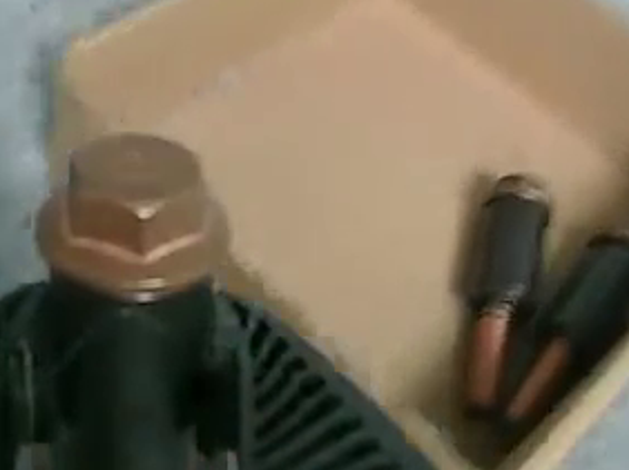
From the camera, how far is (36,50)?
339 millimetres

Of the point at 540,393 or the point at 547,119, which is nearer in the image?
the point at 540,393

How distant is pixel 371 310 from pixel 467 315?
2.9cm

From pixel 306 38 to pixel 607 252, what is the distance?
121 millimetres

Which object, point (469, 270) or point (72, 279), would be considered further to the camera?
point (469, 270)

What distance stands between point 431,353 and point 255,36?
11.6 cm

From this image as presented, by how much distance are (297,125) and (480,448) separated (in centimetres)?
12.0

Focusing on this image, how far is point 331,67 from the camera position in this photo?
1.175 feet

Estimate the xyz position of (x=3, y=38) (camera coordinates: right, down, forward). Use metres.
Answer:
(-0.109, -0.068, 0.339)

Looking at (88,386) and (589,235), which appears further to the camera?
(589,235)

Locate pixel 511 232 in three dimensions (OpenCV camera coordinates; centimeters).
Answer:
(5.9, -0.1, 31.4)

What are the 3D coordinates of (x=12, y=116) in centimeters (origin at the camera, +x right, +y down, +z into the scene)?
(-9.9, -3.8, 31.9)

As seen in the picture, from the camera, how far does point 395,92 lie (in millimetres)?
358

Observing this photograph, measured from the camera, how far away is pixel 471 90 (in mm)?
358

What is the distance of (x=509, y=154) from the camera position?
0.350m

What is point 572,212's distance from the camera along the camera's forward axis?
34.1 centimetres

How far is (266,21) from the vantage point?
33.0cm

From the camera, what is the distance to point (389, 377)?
0.978 feet

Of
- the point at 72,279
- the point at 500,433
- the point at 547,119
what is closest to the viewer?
the point at 72,279

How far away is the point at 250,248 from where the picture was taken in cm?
31.2

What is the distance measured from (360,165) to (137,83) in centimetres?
8.4

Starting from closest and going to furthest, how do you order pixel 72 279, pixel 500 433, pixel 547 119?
pixel 72 279 → pixel 500 433 → pixel 547 119

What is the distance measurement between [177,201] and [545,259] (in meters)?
0.235
